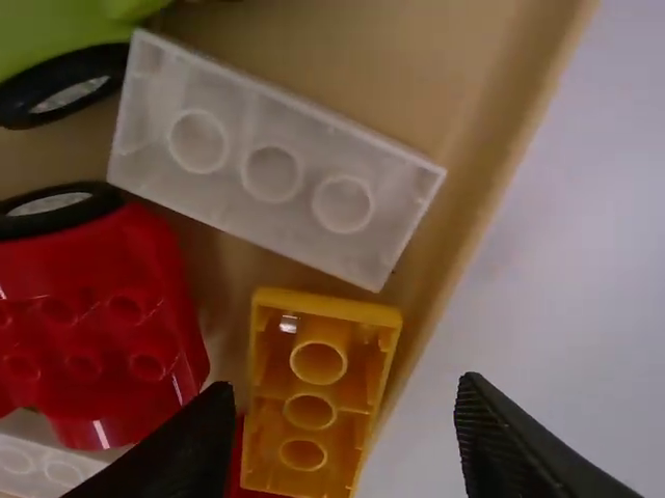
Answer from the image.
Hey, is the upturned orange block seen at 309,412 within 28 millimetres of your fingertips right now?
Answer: yes
